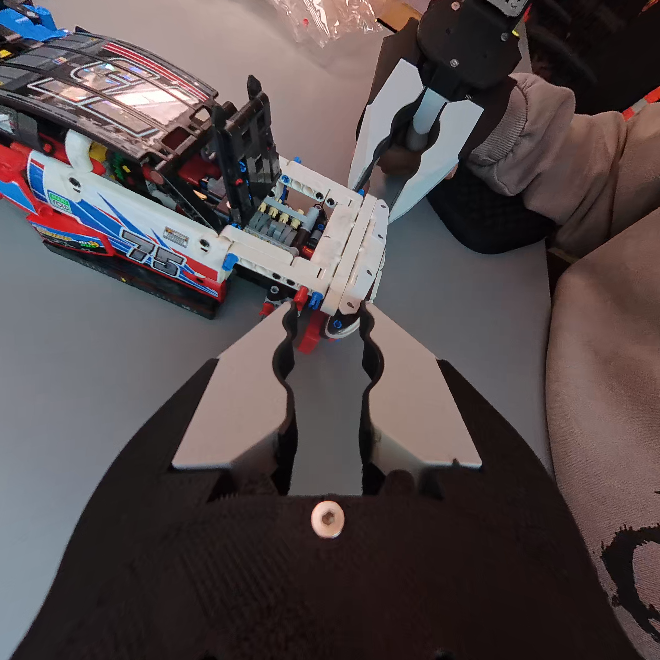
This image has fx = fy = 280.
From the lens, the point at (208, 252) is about fourteen centimetres away.
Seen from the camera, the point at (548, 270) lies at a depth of thirty-five centimetres.
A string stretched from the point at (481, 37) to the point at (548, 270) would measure twenty-six centimetres.
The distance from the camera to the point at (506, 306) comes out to twenty-eight centimetres.
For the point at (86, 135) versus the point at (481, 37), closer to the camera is the point at (86, 135).
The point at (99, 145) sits thirteen centimetres from the camera.
